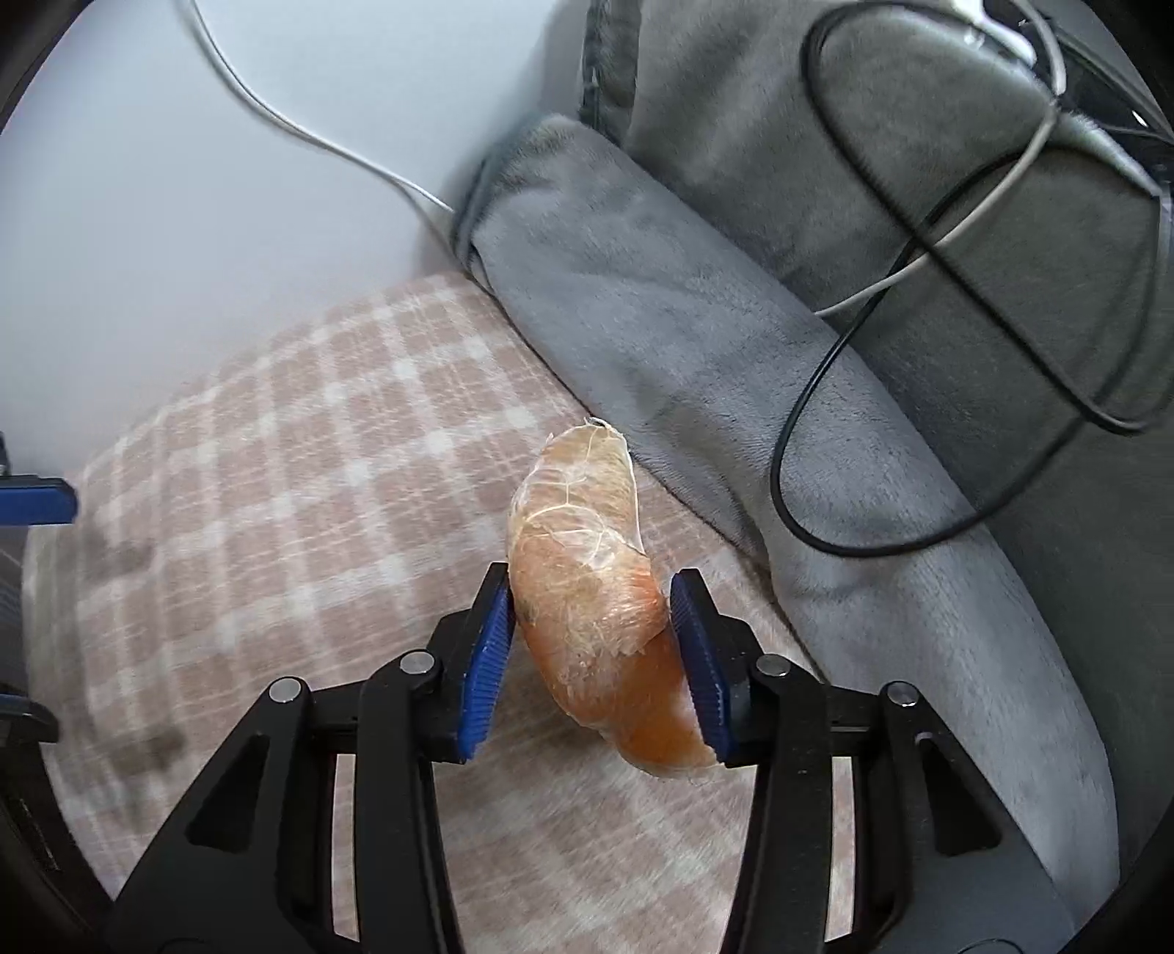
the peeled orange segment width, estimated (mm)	36
